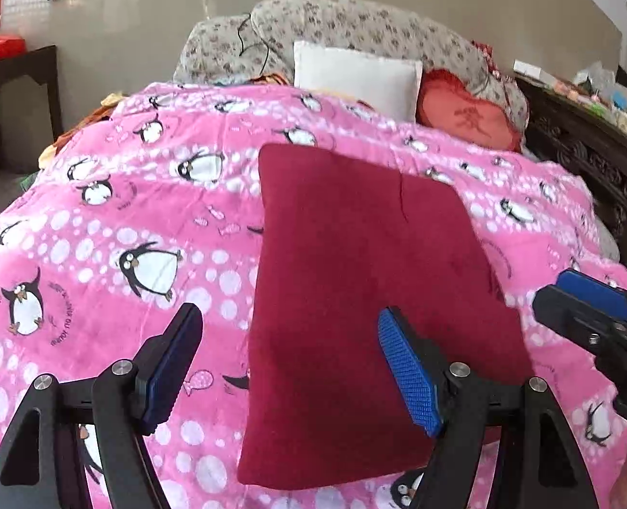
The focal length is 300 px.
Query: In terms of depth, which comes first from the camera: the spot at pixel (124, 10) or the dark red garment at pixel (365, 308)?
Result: I'd say the dark red garment at pixel (365, 308).
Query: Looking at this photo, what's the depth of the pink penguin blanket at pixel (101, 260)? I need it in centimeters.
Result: 19.1 cm, roughly.
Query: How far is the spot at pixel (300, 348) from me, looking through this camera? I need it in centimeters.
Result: The camera is 13.6 cm from the spot at pixel (300, 348).
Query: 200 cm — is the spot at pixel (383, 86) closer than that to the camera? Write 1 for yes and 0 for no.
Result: 1
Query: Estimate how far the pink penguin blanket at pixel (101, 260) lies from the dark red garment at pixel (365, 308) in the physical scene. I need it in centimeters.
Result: Straight line: 19.8 cm.
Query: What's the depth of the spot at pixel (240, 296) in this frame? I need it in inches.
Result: I'd estimate 8.4 in.
